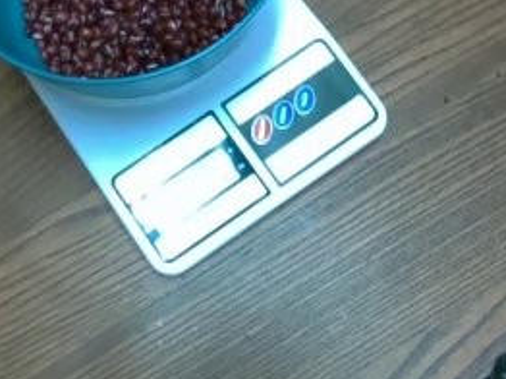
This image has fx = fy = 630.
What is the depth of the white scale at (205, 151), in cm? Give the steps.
True span ≈ 15.4 cm
Edge pixels: (95, 181), (325, 28)
Apparent span = √((325 - 95)² + (181 - 28)²) = 276 px
Distance from the camera = focal length × true span / apparent span = 630 × 15.4 / 276 = 35.2 cm
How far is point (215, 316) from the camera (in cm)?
34.1
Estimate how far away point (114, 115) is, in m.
0.35
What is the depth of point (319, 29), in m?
0.35
